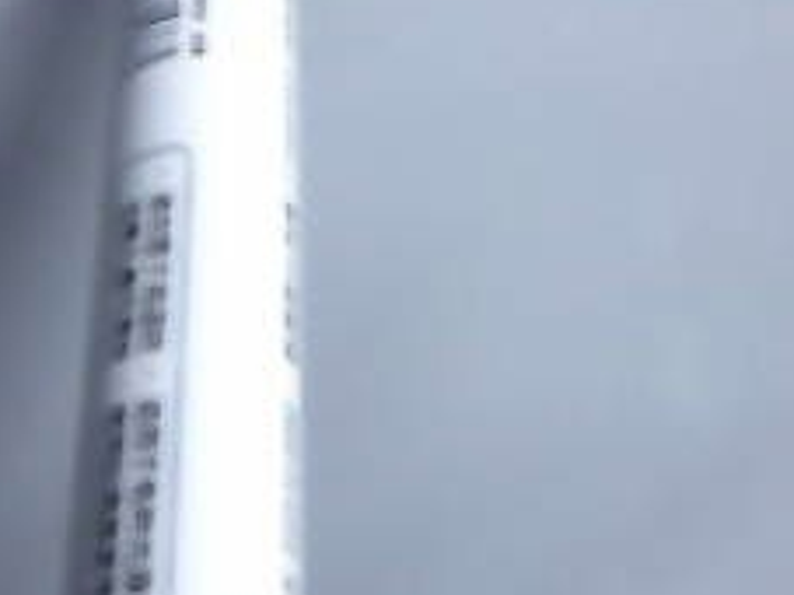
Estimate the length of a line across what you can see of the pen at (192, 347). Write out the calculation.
True span ≈ 1.4 cm
Edges: (96, 337), (298, 359)
Span in the image = √((298 − 96)² + (359 − 337)²) = 203 px
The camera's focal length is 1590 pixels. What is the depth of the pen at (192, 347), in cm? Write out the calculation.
Depth = focal length × true span ÷ span in the image = 1590 × 1.4 ÷ 203 = 11.0 cm
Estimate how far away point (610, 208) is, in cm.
18.3
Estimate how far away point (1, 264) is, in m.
0.195
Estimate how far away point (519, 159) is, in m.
0.180
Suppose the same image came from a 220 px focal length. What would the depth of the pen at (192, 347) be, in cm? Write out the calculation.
Depth = focal length × true span ÷ span in the image = 220 × 1.4 ÷ 203 = 1.5 cm
